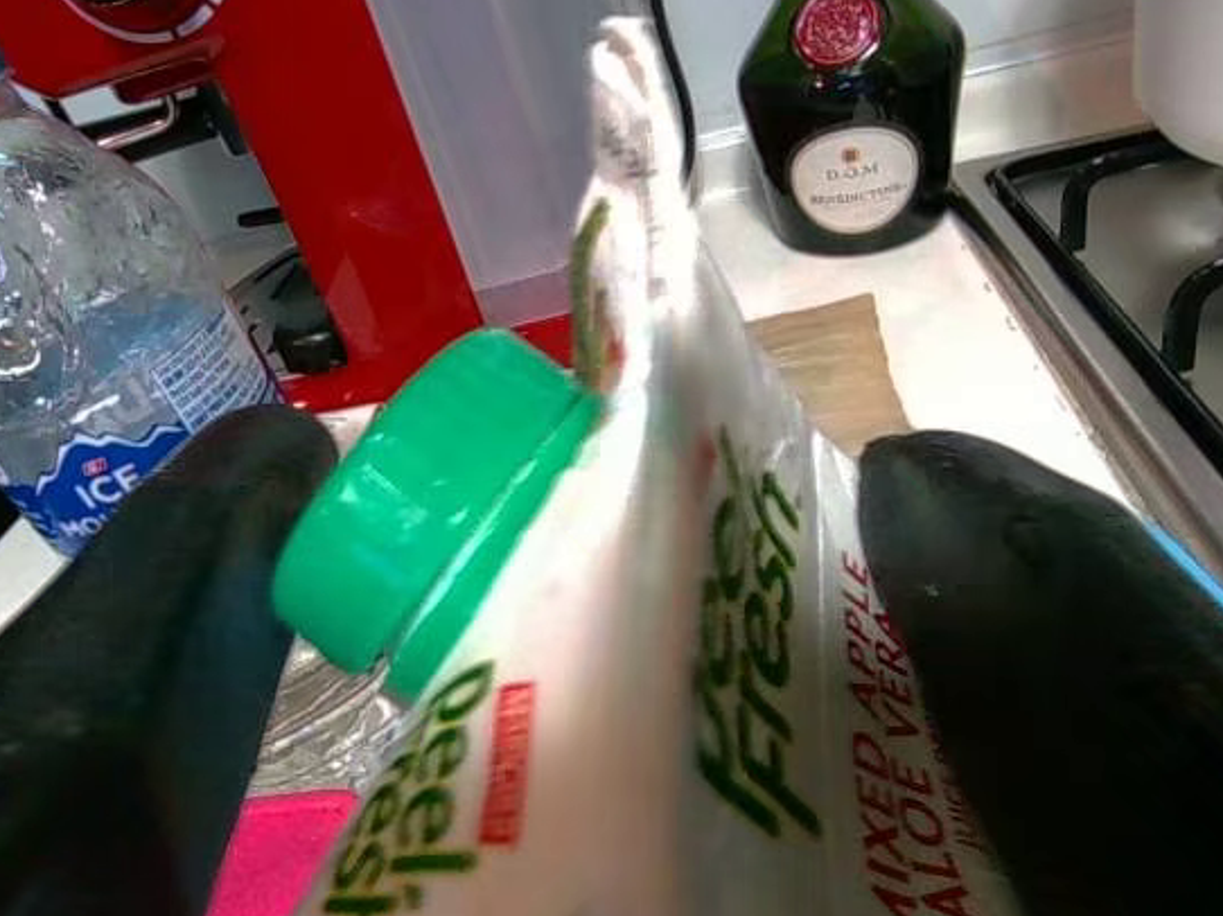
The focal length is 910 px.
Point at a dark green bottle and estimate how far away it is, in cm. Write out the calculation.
Location: (851, 82)
Edges: (753, 39), (964, 65)
Size in pixels = √((964 − 753)² + (65 − 39)²) = 213 px
Real size ≈ 8.5 cm
Depth = focal length × real size / size in pixels = 910 × 8.5 / 213 = 36.3 cm
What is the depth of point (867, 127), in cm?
37.1
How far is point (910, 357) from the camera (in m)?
0.33
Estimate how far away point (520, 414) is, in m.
0.07
